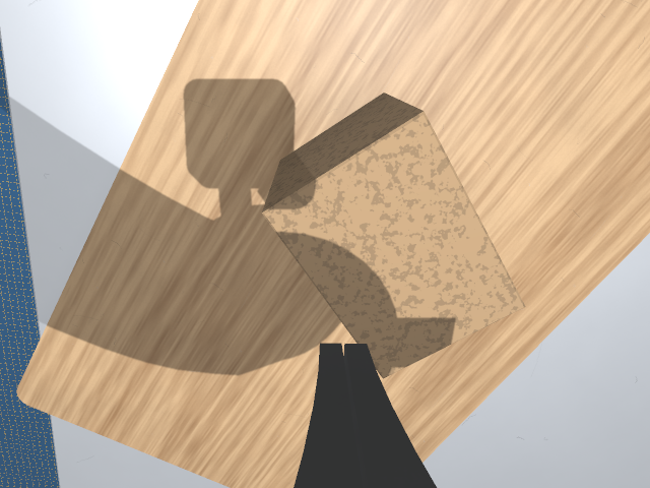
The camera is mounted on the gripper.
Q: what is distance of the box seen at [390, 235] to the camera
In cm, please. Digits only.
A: 15.6
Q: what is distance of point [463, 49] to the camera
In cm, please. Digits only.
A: 21.5
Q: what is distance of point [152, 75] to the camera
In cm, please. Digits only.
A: 21.8
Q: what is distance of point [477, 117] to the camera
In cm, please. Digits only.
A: 22.8
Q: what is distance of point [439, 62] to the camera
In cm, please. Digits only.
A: 21.8
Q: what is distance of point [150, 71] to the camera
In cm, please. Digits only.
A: 21.7
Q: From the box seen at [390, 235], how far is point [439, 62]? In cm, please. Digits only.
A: 11.3
